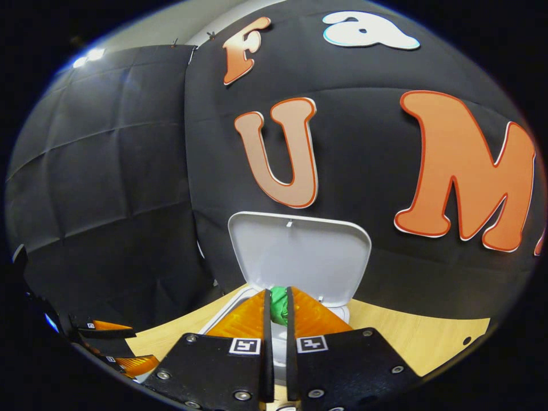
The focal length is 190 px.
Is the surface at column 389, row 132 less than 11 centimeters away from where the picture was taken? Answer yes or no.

no

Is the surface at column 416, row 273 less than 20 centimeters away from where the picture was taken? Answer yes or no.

no

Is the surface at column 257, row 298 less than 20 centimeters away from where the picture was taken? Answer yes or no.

yes

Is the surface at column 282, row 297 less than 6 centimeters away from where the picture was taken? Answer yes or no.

no

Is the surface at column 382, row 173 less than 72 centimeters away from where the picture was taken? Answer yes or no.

yes

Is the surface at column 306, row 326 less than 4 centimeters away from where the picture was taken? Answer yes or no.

no

